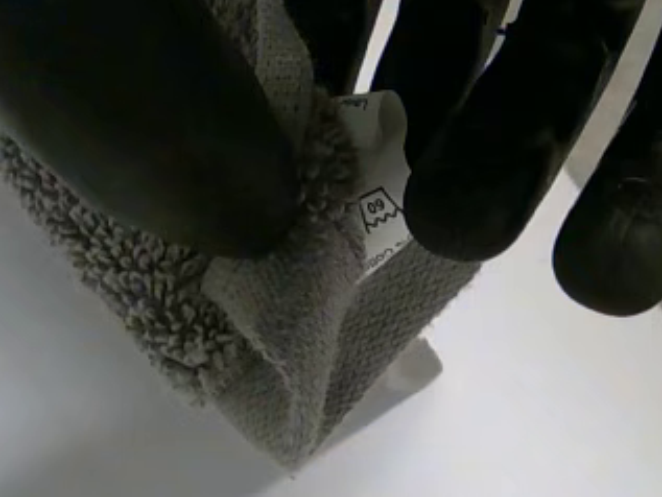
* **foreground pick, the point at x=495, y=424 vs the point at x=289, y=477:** The point at x=289, y=477.
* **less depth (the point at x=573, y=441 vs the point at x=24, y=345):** The point at x=24, y=345.
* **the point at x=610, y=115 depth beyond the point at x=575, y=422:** 19.6 cm.
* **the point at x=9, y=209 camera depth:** 31.5 cm.
